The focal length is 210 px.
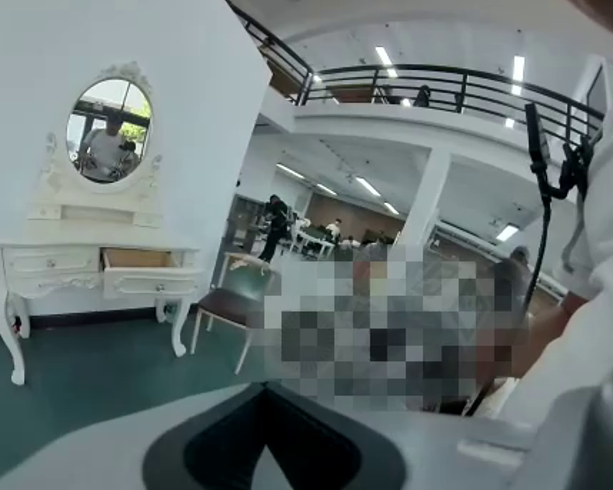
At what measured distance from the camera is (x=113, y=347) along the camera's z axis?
88.8cm

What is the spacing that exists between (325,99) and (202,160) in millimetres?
3481

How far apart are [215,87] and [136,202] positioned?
2.962ft

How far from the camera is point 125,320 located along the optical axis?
1146 mm

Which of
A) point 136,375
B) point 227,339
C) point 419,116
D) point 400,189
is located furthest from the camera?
point 400,189

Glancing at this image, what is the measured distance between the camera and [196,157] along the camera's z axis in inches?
50.52

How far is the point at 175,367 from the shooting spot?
101.4 centimetres

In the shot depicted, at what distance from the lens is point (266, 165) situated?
4.662 metres

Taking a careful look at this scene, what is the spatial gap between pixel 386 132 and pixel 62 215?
3581 mm

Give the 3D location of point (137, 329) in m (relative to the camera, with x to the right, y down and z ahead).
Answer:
(-1.179, 0.576, 1.143)

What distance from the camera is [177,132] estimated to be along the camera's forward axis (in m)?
1.123

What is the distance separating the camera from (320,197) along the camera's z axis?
579.0 cm

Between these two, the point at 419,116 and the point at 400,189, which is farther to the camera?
the point at 400,189

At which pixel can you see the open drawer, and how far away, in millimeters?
(137, 257), 829 millimeters

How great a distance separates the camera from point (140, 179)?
1.022 metres

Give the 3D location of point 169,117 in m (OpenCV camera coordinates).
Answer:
(-0.753, -0.791, 1.045)

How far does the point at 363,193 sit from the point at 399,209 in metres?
0.866

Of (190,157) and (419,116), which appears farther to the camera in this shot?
(419,116)
